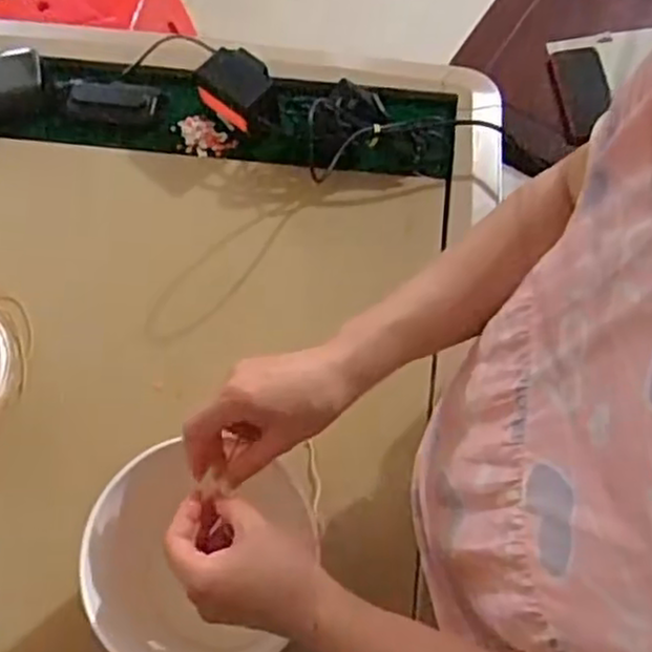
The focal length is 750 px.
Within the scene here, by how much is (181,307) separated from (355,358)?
0.298 m

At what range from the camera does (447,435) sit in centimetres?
51.6

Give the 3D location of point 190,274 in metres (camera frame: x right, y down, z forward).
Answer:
(-0.136, -0.052, 0.752)

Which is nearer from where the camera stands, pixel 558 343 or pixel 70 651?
pixel 558 343

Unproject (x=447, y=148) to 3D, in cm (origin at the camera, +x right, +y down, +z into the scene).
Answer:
(12.3, -17.9, 75.0)

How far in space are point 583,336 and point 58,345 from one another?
53.3cm

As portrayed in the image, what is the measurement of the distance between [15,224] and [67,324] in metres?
0.121

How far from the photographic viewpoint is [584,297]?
0.377 m

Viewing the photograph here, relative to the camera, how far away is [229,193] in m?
0.773

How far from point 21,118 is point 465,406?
588 mm

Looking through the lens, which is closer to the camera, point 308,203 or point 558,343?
point 558,343

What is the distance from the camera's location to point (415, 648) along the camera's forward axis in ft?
1.488

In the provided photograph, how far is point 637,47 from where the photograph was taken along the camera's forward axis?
47.84 inches

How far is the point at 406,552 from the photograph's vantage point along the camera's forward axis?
631mm

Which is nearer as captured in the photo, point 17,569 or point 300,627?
point 300,627

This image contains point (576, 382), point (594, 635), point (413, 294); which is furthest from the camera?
point (413, 294)

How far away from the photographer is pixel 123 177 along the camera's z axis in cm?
76.9

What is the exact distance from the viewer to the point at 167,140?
2.685ft

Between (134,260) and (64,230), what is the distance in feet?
0.262

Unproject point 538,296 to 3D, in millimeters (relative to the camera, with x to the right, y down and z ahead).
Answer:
(118, -16, 417)

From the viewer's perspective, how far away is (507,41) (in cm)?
121.6

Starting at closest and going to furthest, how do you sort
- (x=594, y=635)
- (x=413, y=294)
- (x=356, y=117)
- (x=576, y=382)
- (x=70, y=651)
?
(x=594, y=635) → (x=576, y=382) → (x=413, y=294) → (x=70, y=651) → (x=356, y=117)

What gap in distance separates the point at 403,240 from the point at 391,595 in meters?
0.345
